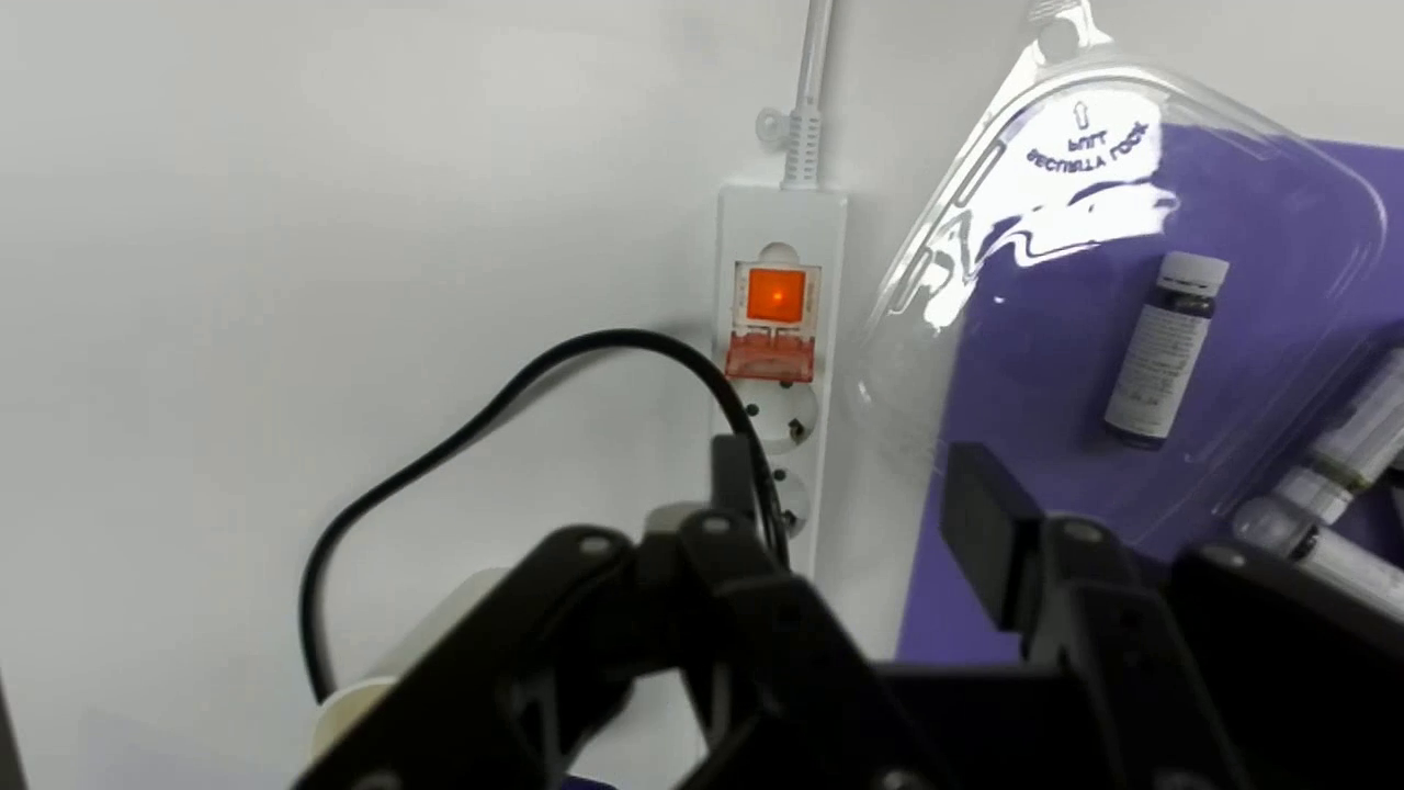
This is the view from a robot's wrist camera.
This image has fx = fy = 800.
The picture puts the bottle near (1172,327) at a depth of 31.7 cm.
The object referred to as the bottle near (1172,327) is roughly 7.9 cm long.
